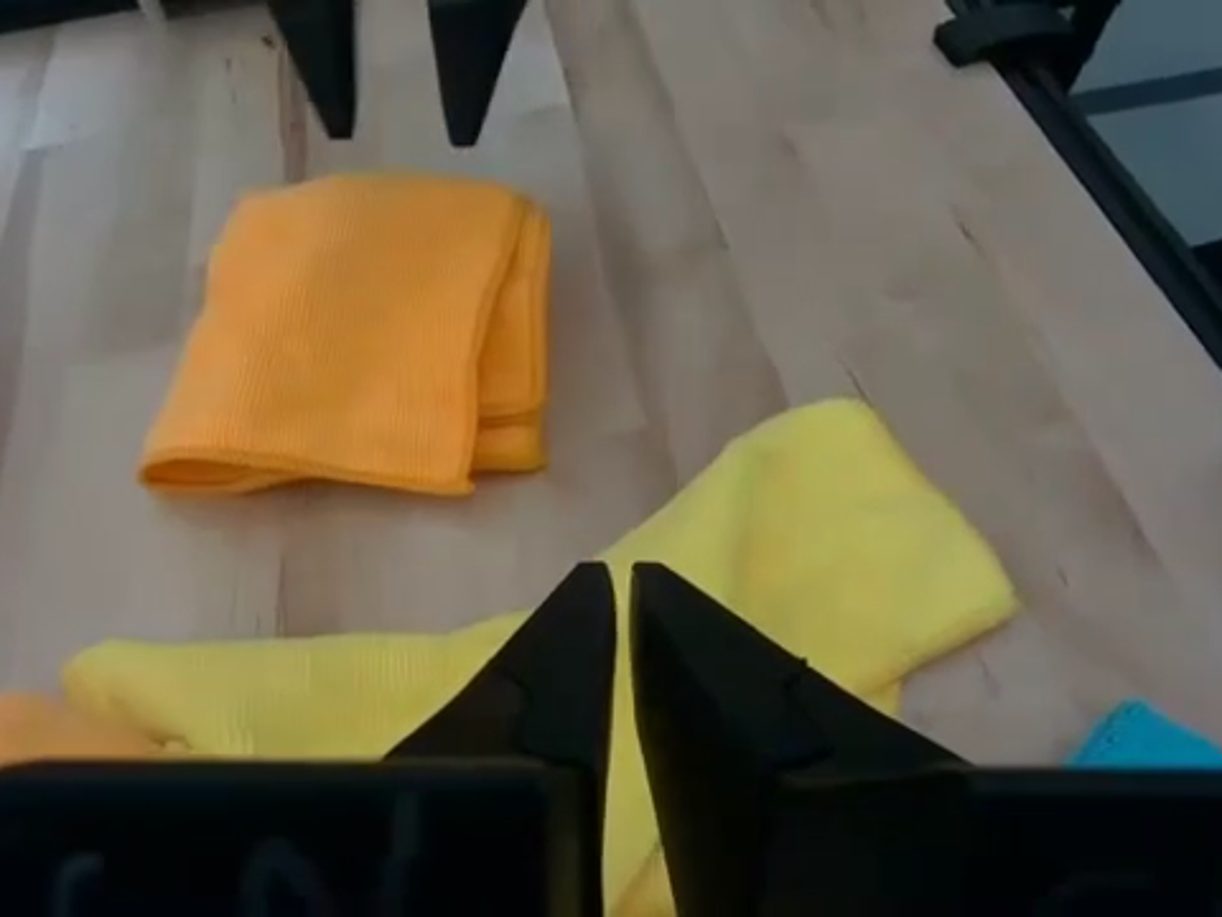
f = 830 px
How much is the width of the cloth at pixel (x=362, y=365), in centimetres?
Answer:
I'd put it at 12.6 cm.
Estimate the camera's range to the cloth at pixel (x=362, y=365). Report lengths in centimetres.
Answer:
Around 28.4 cm.
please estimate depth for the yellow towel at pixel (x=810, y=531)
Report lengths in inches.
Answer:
Somewhere near 10.0 in.
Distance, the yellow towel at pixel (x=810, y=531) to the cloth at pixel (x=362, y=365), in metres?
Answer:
They're about 0.158 m apart.
